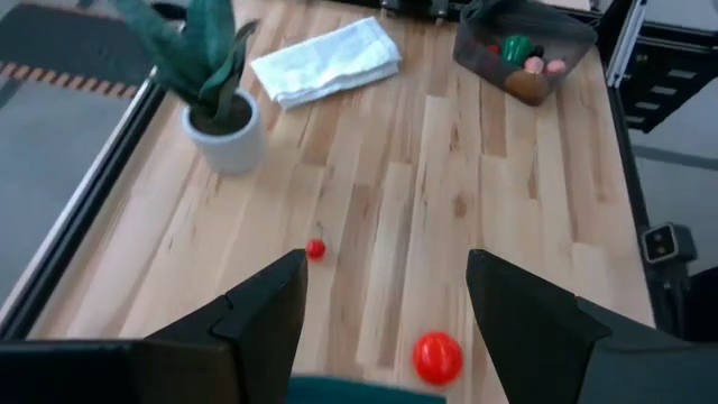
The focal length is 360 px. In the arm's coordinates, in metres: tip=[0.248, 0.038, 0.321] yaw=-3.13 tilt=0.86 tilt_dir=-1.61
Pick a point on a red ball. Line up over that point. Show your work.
Red ball: pixel (438, 349)
Spot straight below the gripper: (354, 371)
Offset right in the picture ≈ 0.087 m
Offset up in the picture ≈ 0.018 m
Picture right, in the arm's axes = (cos(yaw), sin(yaw)) = (cos(-3.13), sin(-3.13)) = (-1.000, -0.012)
Picture up, in the arm's axes = (-sin(yaw), cos(yaw)) = (0.012, -1.000)
Move = offset right × picture right + offset up × picture up = 0.087 × (-1.000, -0.012) + 0.018 × (0.012, -1.000) = (-0.087, -0.019) m
Target = tip + move = (0.248, 0.038) + (-0.087, -0.019) = (0.161, 0.019) m
Length of the move = √((-0.087)² + (-0.019)²) = 0.089 m
Already lined up (within 0.02 m)? 0.089 ≥ 0.02, so no
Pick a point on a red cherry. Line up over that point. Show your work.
Red cherry: pixel (315, 246)
Spot straight below the gripper: (354, 371)
Offset right in the picture ≈ -0.050 m
Offset up in the picture ≈ 0.141 m
Picture right, in the arm's axes = (cos(yaw), sin(yaw)) = (cos(-3.13), sin(-3.13)) = (-1.000, -0.012)
Picture up, in the arm's axes = (-sin(yaw), cos(yaw)) = (0.012, -1.000)
Move = offset right × picture right + offset up × picture up = -0.050 × (-1.000, -0.012) + 0.141 × (0.012, -1.000) = (0.052, -0.140) m
Target = tip + move = (0.248, 0.038) + (0.052, -0.140) = (0.300, -0.102) m
Length of the move = √(0.052² + (-0.140)²) = 0.149 m
Already lined up (within 0.02 m)? 0.149 ≥ 0.02, so no
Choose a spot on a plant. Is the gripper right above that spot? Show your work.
Plant: pixel (195, 54)
Spot straight below the gripper: (354, 371)
Offset right in the picture ≈ -0.185 m
Offset up in the picture ≈ 0.308 m
Picture right, in the arm's axes = (cos(yaw), sin(yaw)) = (cos(-3.13), sin(-3.13)) = (-1.000, -0.012)
Picture up, in the arm's axes = (-sin(yaw), cos(yaw)) = (0.012, -1.000)
Move = offset right × picture right + offset up × picture up = -0.185 × (-1.000, -0.012) + 0.308 × (0.012, -1.000) = (0.189, -0.306) m
Target = tip + move = (0.248, 0.038) + (0.189, -0.306) = (0.437, -0.268) m
Length of the move = √(0.189² + (-0.306)²) = 0.360 m
Lined up (within 0.02 m)? 0.360 ≥ 0.02, so no
